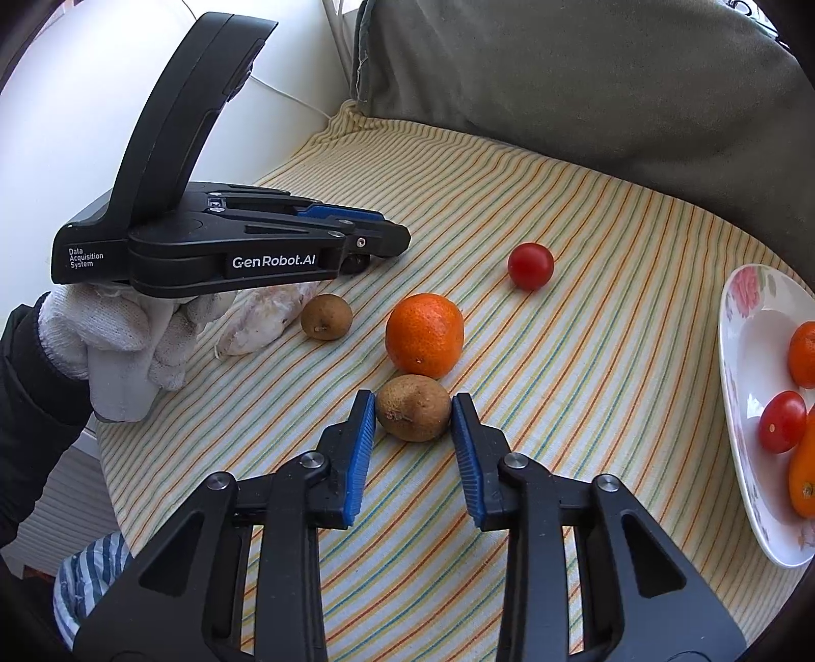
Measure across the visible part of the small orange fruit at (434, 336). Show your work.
True size ≈ 3.3 cm
Opposite edges: (386, 326), (463, 342)
Apparent size = sqrt((463 - 386)^2 + (342 - 326)^2) = 79 px
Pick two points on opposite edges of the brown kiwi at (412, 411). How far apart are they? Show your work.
True size ≈ 2.6 cm
Opposite edges: (410, 441), (416, 374)
Apparent size = sqrt((416 - 410)^2 + (441 - 374)^2) = 67 px
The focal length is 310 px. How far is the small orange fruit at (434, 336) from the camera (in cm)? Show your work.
Depth = focal length * true size / apparent size = 310 * 3.3 / 79 = 12.9 cm
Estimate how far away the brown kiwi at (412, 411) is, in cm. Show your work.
Depth = focal length * true size / apparent size = 310 * 2.6 / 67 = 12.0 cm
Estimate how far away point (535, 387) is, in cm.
12.8
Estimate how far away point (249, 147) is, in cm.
30.1
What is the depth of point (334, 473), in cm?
7.6
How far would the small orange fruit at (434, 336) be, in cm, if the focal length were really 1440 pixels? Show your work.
Depth = focal length * true size / apparent size = 1440 * 3.3 / 79 = 60.2 cm
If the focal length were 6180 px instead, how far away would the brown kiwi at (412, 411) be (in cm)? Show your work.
Depth = focal length * true size / apparent size = 6180 * 2.6 / 67 = 239.8 cm
